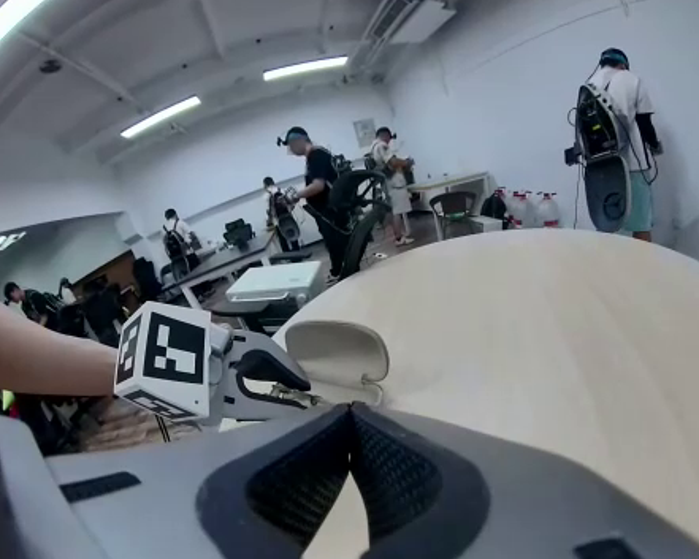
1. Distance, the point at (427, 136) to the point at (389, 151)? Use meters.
Looks like 1.27 m.
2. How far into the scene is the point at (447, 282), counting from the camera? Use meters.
The camera is 0.51 m from the point at (447, 282).
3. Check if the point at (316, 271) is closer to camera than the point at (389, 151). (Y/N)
Y
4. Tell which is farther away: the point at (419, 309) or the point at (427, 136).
I think the point at (427, 136).
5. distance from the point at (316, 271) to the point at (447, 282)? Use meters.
Just about 0.69 m.
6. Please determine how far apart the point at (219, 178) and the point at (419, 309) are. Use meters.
~4.47 m
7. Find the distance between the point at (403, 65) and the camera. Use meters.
3.19 m.
